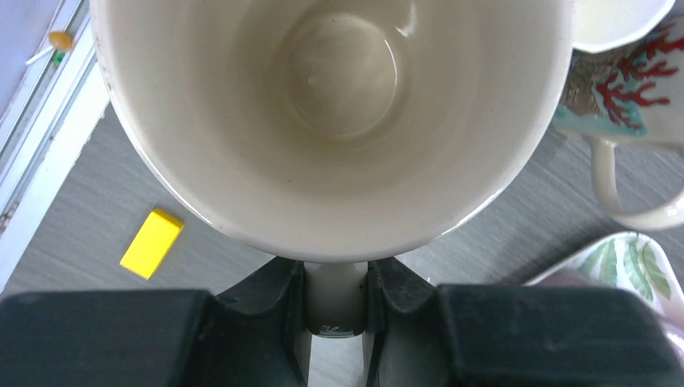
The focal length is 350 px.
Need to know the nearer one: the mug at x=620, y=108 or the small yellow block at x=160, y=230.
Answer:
The mug.
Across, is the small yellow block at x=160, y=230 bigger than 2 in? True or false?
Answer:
False.
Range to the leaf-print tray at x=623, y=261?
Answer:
31.3 cm.
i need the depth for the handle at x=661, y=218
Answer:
18.2 cm.
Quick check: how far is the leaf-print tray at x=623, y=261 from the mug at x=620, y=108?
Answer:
17.8 cm.
